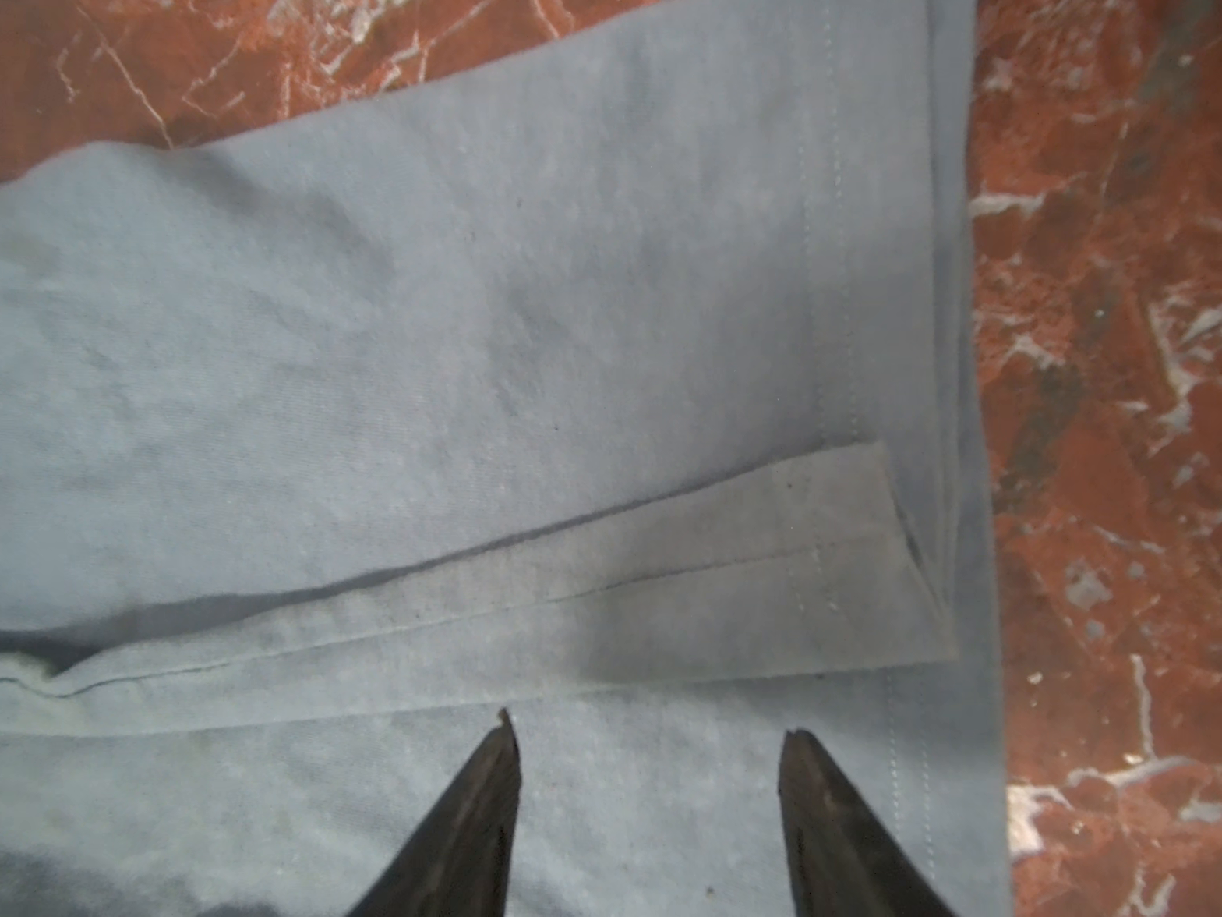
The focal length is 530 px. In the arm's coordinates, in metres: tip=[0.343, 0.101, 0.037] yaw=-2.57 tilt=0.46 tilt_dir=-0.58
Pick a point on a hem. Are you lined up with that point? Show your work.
Hem: pixel (741, 600)
Going straight down, the gripper lands at: (659, 688)
Error right in the image ≈ 0.018 m
Error up in the image ≈ 0.021 m
Image right, in the arm's axes = (cos(yaw), sin(yaw)) = (cos(-2.57), sin(-2.57)) = (-0.841, -0.541)
Image up, in the arm's axes = (-sin(yaw), cos(yaw)) = (0.541, -0.841)
Move = error right × image right + error up × image up = 0.018 × (-0.841, -0.541) + 0.021 × (0.541, -0.841) = (-0.004, -0.027) m
Goal = tip + move = (0.343, 0.101) + (-0.004, -0.027) = (0.339, 0.074) m
Length of the move = √((-0.004)² + (-0.027)²) = 0.027 m
Lined up (within 0.02 m)? 0.027 ≥ 0.02, so no
